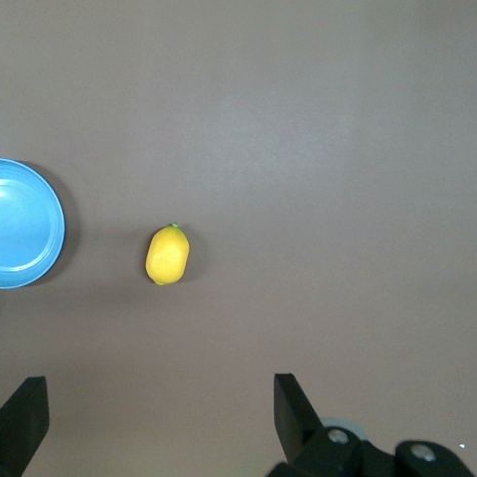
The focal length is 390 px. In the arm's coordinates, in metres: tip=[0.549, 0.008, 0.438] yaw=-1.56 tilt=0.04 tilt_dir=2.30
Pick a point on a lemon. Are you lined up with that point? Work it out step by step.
Lemon: at (167, 254)
Going straight down, the gripper lands at: (184, 242)
Offset right in the image ≈ -0.024 m
Offset up in the image ≈ -0.015 m
Image right, in the arm's axes = (cos(yaw), sin(yaw)) = (cos(-1.56), sin(-1.56)) = (0.011, -1.000)
Image up, in the arm's axes = (-sin(yaw), cos(yaw)) = (1.000, 0.011)
Move = offset right × image right + offset up × image up = -0.024 × (0.011, -1.000) + (-0.015) × (1.000, 0.011) = (-0.015, 0.024) m
New position = tip + move = (0.549, 0.008) + (-0.015, 0.024) = (0.534, 0.032) m
Length of the move = √((-0.015)² + 0.024²) = 0.028 m
Lined up (within 0.02 m)? 0.028 ≥ 0.02, so no
